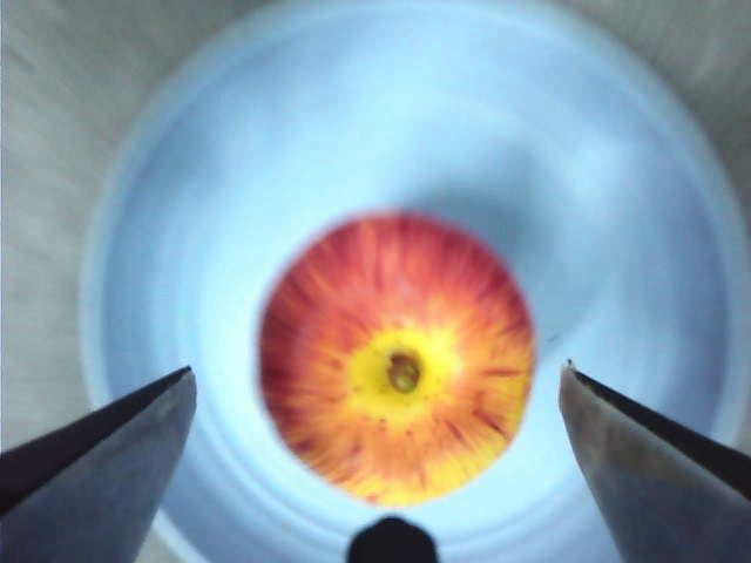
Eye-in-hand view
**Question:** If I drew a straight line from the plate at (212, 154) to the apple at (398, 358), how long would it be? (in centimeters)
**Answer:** 11.6 cm

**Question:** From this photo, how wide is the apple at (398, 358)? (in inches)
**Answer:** 2.5 in

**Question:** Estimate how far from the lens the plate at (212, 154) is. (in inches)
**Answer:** 7.5 in

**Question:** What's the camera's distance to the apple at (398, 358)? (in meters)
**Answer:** 0.117 m

